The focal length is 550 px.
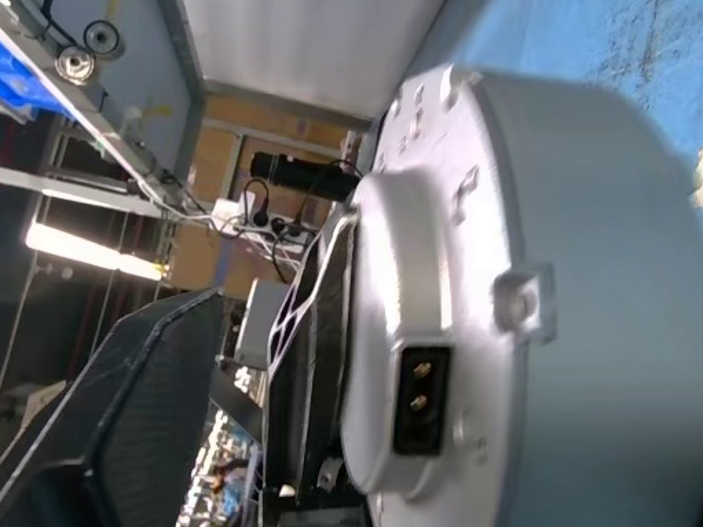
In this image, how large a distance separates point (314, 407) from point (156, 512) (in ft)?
0.113

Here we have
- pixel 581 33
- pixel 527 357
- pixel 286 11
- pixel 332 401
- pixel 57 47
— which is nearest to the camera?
pixel 527 357

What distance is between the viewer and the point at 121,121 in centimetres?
72.0

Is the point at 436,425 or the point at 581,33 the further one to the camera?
the point at 581,33

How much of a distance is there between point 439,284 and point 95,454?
0.045m

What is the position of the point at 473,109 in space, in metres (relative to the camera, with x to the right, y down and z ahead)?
(0.016, -0.020, 0.070)

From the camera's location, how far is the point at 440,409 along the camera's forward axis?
7.1 cm

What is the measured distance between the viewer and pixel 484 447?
0.211 ft

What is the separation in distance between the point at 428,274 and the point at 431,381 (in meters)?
0.014

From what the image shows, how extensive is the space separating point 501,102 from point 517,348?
0.104 ft

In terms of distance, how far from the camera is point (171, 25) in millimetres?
905

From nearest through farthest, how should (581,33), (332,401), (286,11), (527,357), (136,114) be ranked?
1. (527,357)
2. (332,401)
3. (581,33)
4. (136,114)
5. (286,11)

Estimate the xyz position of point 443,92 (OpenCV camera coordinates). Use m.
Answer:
(0.013, -0.025, 0.078)

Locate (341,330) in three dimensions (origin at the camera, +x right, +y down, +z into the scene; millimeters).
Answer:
(-2, 12, 95)

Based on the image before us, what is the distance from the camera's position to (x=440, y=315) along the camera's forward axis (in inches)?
2.80

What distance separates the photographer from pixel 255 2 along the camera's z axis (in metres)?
0.894

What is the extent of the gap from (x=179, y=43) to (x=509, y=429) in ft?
3.428

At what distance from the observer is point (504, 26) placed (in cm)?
51.3

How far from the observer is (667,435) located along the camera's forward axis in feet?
0.201

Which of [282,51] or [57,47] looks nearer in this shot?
[57,47]

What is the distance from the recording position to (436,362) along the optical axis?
7.1 centimetres
